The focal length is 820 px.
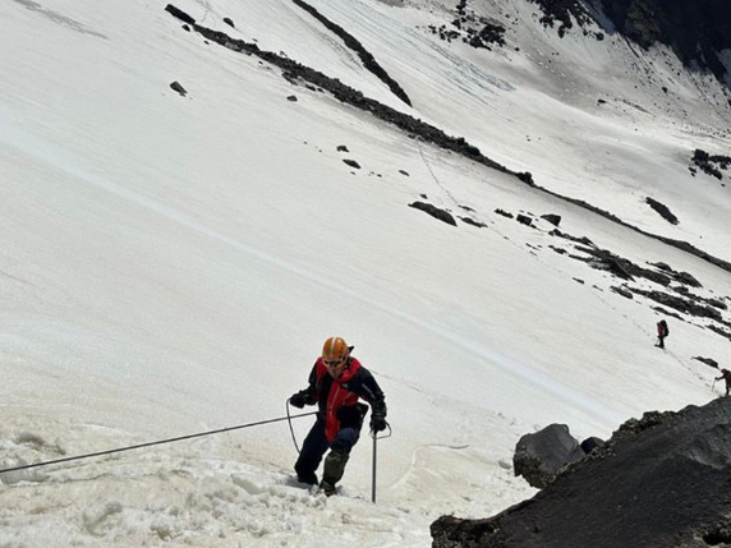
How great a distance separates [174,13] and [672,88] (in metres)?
57.0

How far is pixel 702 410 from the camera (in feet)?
11.5

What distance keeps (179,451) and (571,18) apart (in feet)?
265

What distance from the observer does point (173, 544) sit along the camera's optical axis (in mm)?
4126

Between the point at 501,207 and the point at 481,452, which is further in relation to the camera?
the point at 501,207

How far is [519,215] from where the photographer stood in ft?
93.1

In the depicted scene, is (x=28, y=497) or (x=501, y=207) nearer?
(x=28, y=497)

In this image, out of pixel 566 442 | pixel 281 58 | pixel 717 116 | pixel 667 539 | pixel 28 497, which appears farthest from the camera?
pixel 717 116

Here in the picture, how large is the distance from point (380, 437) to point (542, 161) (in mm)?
43388

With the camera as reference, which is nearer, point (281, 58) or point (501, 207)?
point (501, 207)

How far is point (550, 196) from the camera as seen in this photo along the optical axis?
34.8 metres

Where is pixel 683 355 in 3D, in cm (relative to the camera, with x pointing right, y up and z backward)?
(746, -192, -1941)

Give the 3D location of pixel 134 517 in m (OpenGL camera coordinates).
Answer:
(-1.23, -1.30, -4.31)

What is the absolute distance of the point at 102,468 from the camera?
4831mm

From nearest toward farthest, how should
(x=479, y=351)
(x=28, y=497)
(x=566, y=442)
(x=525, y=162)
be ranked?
(x=28, y=497), (x=566, y=442), (x=479, y=351), (x=525, y=162)

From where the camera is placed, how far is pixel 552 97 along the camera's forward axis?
66012 mm

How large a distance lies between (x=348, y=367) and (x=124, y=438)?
1615 millimetres

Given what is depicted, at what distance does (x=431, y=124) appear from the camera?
4044 centimetres

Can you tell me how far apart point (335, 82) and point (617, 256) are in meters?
15.0

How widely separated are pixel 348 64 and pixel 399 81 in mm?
5273

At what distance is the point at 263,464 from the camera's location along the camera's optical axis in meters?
5.82

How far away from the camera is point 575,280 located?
72.7 feet

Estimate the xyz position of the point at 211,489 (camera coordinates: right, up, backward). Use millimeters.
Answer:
(-905, -1269, -4769)
